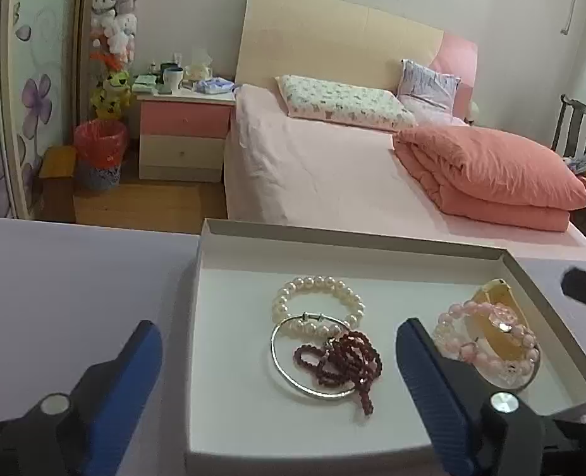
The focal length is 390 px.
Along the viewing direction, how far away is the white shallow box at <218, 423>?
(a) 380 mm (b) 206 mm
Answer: (b) 206 mm
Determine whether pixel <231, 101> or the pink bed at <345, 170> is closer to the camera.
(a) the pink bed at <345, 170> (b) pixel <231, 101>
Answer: (a) the pink bed at <345, 170>
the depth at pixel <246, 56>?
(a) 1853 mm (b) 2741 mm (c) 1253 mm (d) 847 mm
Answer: (a) 1853 mm
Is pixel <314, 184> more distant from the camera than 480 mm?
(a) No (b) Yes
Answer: (b) Yes
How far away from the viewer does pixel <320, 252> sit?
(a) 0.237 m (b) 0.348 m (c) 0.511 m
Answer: (b) 0.348 m
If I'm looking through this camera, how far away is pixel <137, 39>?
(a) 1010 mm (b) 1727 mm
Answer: (b) 1727 mm
